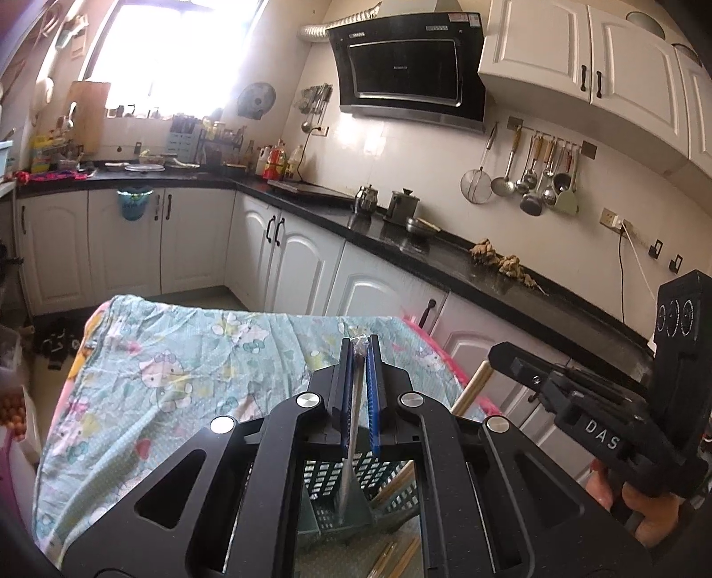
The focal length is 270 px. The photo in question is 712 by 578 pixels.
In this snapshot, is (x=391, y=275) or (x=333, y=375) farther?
(x=391, y=275)

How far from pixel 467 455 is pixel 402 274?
0.746 metres

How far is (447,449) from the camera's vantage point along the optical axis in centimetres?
5.9

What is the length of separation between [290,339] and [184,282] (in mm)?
1157

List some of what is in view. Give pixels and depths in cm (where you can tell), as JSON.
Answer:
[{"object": "light blue cartoon-print cloth", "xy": [187, 364], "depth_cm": 37.9}, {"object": "black counter", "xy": [423, 249]}, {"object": "green perforated utensil basket", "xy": [331, 485], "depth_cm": 21.4}, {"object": "wooden stick", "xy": [474, 391]}, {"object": "thin plastic-wrapped utensil", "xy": [352, 422]}]

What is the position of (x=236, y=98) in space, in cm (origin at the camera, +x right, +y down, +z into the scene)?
(-83.6, -129.4, 147.3)

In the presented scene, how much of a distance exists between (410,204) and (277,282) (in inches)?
28.12

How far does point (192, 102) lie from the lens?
127.7cm

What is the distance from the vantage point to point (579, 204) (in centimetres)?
82.7

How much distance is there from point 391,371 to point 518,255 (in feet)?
3.878

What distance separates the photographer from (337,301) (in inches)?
38.56

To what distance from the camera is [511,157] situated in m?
0.984

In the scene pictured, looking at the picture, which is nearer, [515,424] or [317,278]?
[515,424]

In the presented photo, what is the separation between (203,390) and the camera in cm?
34.9

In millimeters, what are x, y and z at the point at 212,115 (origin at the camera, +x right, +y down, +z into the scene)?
(-978, -1144, 1423)

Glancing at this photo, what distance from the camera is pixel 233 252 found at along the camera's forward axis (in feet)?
4.679

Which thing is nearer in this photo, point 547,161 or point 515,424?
point 515,424

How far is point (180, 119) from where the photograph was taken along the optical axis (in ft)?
4.165
